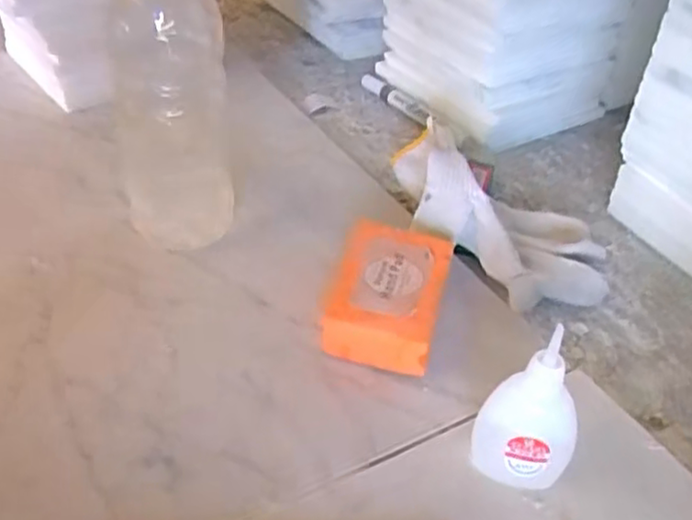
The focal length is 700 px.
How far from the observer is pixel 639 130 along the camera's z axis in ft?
1.63

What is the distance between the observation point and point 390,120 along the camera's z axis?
0.63m

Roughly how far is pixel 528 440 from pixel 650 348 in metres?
0.16

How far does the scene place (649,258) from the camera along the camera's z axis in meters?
0.50

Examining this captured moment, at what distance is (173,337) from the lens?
0.40 m

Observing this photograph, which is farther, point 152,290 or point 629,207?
point 629,207

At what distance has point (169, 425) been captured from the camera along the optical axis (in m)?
0.35

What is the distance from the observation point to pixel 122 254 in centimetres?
44.3

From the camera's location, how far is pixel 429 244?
425 millimetres

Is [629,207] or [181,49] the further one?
[629,207]

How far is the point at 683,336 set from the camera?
43.9cm

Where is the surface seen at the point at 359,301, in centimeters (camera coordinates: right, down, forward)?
(0.7, 2.3, 38.4)

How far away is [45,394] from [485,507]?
0.22 metres

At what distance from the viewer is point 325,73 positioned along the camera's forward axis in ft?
2.37

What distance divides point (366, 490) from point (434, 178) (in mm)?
209

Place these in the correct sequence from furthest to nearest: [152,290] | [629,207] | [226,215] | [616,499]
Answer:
1. [629,207]
2. [226,215]
3. [152,290]
4. [616,499]

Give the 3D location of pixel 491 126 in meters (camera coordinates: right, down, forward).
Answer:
(0.122, -0.112, 0.591)

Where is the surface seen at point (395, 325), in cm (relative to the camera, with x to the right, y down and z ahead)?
(2.6, 3.5, 37.5)

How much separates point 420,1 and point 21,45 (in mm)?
366

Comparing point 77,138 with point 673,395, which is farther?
point 77,138

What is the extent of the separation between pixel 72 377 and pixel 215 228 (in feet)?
0.46

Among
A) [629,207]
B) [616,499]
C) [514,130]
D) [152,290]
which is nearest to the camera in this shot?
[616,499]

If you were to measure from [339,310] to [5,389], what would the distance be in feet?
0.57
